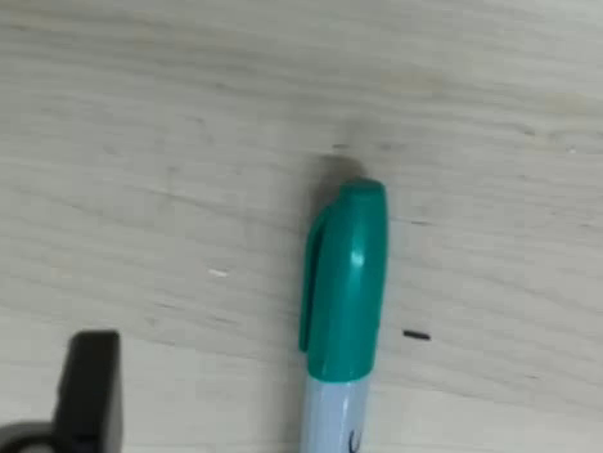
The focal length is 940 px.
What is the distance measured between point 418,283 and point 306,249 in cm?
3.4

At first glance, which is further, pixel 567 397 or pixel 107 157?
pixel 567 397

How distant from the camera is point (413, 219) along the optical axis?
255 mm

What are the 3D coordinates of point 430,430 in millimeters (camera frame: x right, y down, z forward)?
(37, 59, 277)

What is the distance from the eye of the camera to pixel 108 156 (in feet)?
0.79

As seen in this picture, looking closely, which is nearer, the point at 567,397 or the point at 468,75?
the point at 468,75

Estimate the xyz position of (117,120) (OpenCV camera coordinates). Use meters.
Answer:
(-0.047, -0.027, 0.237)

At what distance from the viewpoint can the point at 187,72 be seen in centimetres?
23.6

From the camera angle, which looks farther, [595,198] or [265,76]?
[595,198]

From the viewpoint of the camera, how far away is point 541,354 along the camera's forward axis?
272 mm

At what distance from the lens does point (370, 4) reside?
0.773 feet

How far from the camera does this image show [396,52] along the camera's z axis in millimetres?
240

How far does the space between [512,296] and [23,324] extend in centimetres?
13.4

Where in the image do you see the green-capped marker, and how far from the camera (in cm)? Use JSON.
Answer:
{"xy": [340, 377], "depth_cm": 24.5}

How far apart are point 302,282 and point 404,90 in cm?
5.7

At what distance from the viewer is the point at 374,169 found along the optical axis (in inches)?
9.80

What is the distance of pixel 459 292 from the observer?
10.36 inches

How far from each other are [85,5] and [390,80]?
78 millimetres
